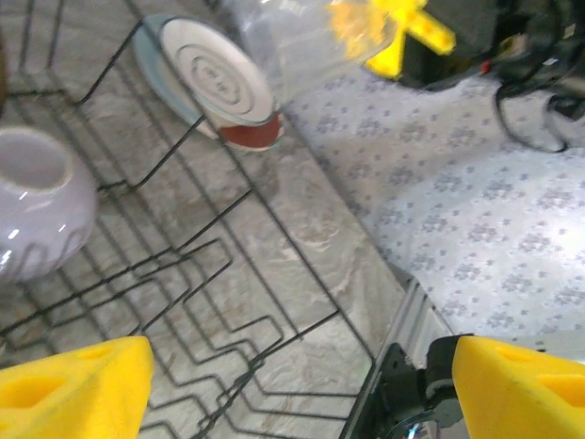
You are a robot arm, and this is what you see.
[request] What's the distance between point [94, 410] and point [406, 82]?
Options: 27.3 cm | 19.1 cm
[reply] 27.3 cm
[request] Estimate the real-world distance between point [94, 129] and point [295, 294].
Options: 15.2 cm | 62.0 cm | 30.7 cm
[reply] 30.7 cm
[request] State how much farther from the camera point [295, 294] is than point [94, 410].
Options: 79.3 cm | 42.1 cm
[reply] 42.1 cm
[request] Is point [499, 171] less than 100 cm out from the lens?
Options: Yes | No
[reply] Yes
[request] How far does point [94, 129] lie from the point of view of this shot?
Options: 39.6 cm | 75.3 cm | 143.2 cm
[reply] 39.6 cm
